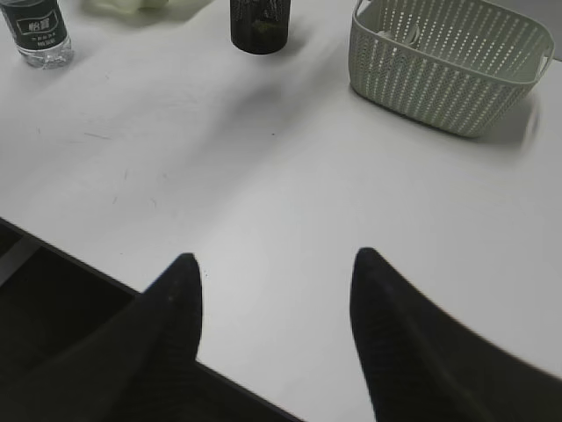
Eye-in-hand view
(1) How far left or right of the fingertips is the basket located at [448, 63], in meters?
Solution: It's 0.173 m right.
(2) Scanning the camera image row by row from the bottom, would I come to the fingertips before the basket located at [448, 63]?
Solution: Yes.
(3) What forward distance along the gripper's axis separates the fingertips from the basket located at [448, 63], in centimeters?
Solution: It's 33.6 cm.
